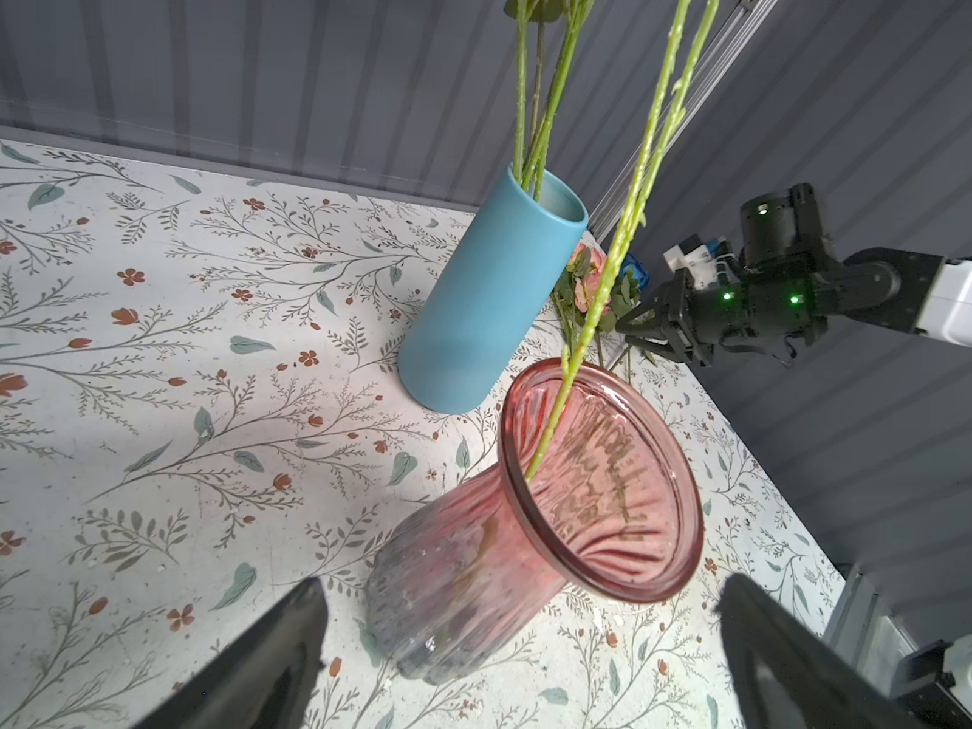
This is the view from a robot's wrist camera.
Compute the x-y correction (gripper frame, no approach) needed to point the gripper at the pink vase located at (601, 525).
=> right 1.5 in and down 2.6 in
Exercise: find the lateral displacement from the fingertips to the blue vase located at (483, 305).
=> left 1.2 in
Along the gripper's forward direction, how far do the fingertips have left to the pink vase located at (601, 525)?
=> ~3.2 in
